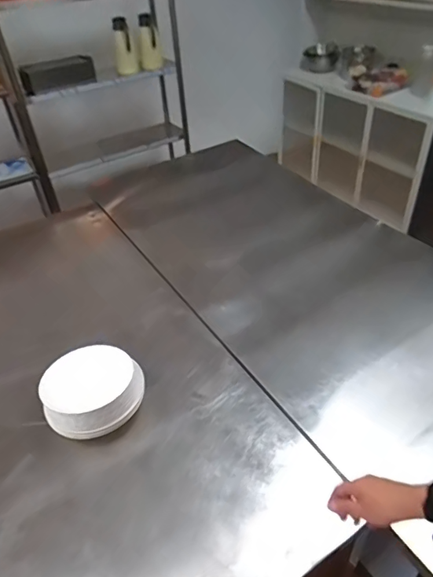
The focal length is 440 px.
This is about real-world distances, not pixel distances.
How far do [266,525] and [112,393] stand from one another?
39.5cm

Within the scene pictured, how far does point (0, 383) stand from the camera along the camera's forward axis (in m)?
1.191

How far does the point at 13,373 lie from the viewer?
47.69 inches

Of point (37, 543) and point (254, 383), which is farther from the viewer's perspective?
point (254, 383)

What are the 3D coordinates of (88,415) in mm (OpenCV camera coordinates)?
(-267, 265, 936)

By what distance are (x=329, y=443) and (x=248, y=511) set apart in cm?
23.2

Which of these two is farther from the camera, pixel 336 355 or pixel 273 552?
pixel 336 355

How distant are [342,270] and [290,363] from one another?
2.982ft

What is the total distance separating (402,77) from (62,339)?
2260mm

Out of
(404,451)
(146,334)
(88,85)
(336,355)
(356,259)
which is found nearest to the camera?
(404,451)

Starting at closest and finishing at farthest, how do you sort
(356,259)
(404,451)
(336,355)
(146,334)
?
1. (404,451)
2. (336,355)
3. (146,334)
4. (356,259)

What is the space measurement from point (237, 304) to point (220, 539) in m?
0.588

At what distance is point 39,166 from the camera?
2.669m

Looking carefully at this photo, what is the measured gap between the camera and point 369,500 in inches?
25.77

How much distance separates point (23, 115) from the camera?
2.443 meters

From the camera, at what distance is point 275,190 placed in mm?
1927

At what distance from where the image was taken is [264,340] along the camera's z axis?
1.156 metres

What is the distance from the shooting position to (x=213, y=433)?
0.982 m

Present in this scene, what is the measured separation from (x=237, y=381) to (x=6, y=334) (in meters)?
0.666

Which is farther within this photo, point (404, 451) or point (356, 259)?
point (356, 259)

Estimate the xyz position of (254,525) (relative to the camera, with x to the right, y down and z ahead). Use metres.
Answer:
(0.071, 0.442, 0.835)

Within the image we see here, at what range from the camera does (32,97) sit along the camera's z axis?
2410mm

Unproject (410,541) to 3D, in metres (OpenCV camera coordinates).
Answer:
(0.337, 0.441, 0.773)
